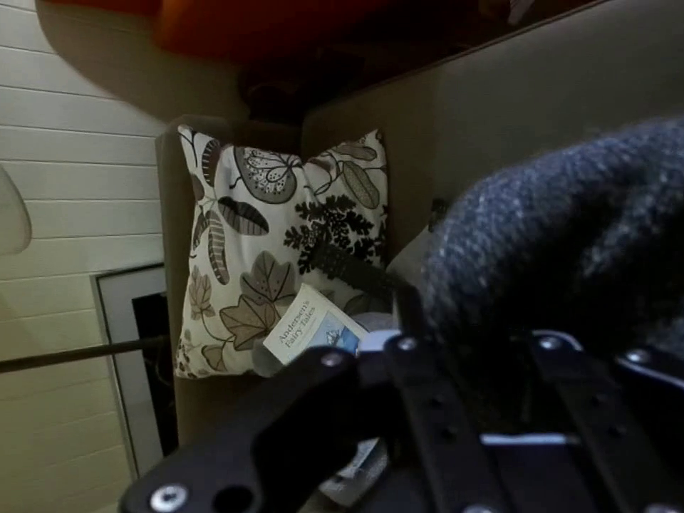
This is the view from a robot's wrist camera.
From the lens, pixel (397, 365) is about 0.12 metres away.
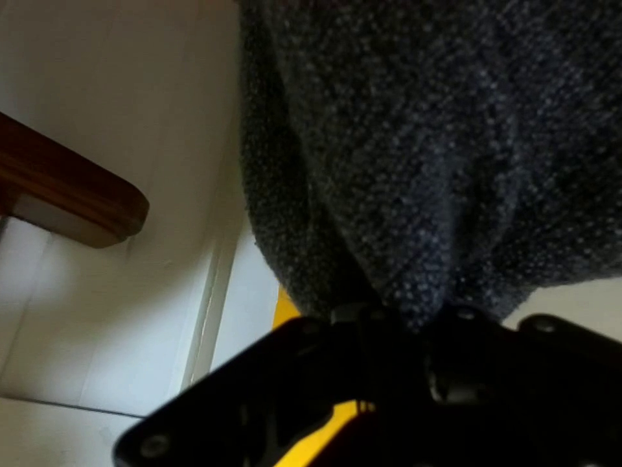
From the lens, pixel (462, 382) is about 0.11 metres away.
